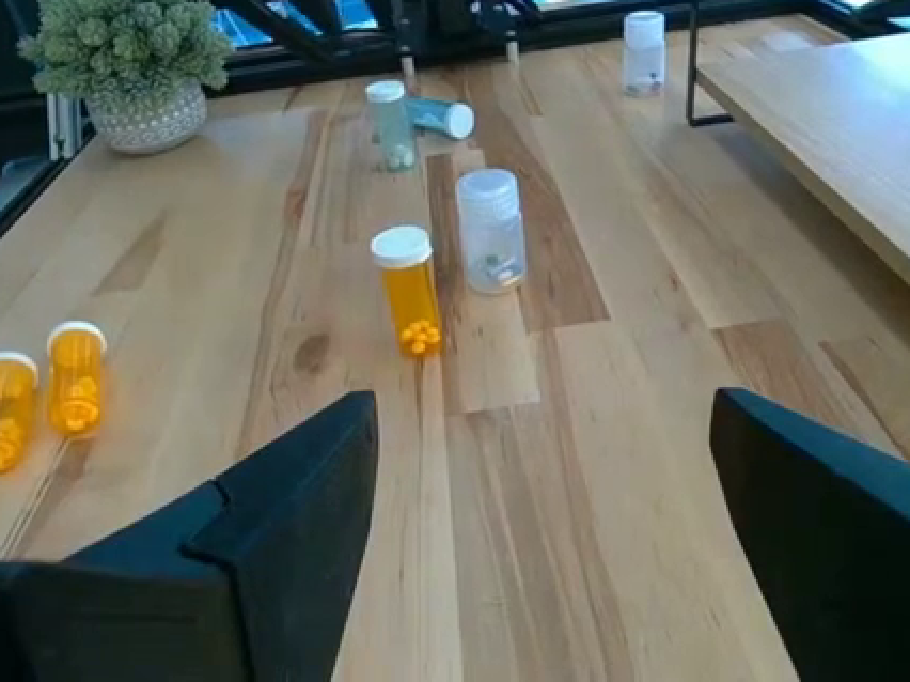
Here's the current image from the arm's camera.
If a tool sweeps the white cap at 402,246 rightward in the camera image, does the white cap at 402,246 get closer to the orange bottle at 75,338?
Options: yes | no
no
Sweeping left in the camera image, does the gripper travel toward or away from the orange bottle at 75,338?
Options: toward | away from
toward
